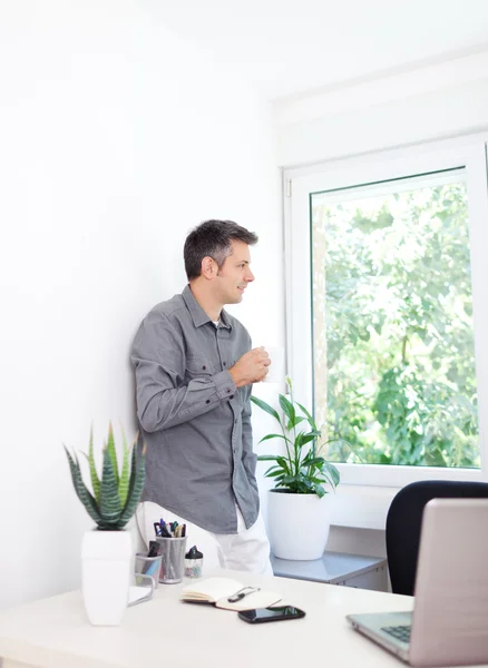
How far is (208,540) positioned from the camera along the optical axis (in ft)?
7.03

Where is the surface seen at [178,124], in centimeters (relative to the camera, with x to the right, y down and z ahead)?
(-25, -82, 264)

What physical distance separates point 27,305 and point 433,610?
133 cm

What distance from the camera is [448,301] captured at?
9.92 feet

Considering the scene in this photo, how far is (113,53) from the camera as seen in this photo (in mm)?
2309

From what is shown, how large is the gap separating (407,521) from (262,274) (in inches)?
53.1

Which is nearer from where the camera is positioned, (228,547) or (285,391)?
(228,547)

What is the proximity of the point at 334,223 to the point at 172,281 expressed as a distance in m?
1.16

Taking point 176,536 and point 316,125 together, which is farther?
point 316,125

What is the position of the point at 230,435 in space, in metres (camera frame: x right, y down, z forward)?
(-0.05, 0.35, 2.30)

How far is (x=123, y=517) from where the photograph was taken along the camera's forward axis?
146 centimetres

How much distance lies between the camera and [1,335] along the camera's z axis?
1804mm

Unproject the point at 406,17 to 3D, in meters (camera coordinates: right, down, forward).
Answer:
(0.63, -1.23, 2.62)

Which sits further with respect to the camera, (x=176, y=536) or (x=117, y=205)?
(x=117, y=205)

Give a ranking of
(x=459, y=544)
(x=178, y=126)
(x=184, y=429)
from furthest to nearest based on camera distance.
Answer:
(x=178, y=126)
(x=184, y=429)
(x=459, y=544)

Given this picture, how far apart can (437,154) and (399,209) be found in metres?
0.31

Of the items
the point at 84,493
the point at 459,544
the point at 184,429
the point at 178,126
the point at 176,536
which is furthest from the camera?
the point at 178,126

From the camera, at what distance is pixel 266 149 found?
3.29m

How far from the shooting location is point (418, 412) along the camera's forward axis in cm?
305

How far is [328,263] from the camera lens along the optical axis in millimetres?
3350

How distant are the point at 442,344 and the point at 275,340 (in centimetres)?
76

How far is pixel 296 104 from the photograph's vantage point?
3316mm

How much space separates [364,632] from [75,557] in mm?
1034
